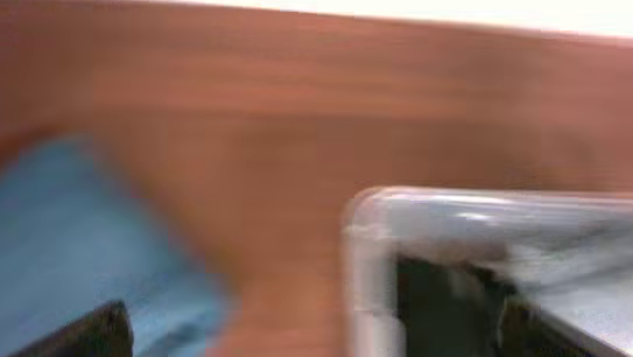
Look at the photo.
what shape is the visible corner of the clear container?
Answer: it's a rounded corner.
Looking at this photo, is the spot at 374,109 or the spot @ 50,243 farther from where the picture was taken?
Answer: the spot at 374,109
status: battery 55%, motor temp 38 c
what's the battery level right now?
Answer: 55%
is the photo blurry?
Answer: yes, it's quite blurry.
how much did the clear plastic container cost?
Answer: i can't tell its price from a photo.
